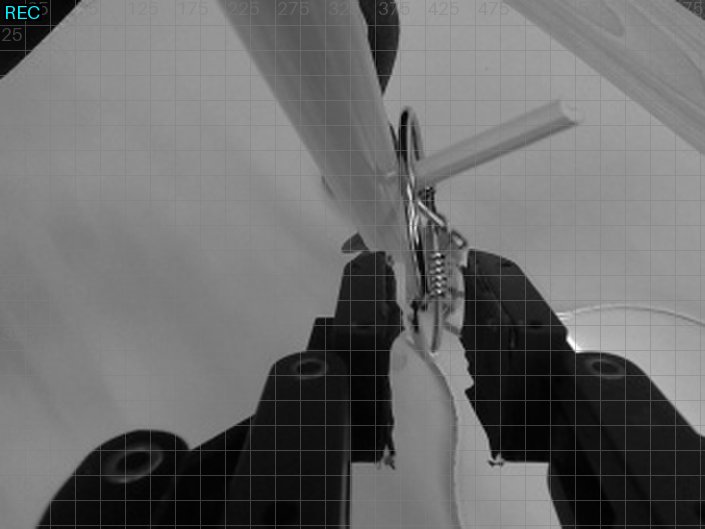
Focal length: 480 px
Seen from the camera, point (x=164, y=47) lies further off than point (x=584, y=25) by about 4.6cm.
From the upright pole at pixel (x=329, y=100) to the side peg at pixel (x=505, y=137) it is 4.9cm.
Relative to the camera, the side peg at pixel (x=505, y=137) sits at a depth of 11.4cm.
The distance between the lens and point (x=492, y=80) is 29.1cm.
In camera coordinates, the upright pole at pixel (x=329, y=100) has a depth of 8.9cm.
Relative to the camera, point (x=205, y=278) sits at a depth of 30.0cm.
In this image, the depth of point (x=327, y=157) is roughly 10.9cm.
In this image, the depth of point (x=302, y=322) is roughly 27.9cm.
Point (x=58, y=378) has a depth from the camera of 30.6cm.
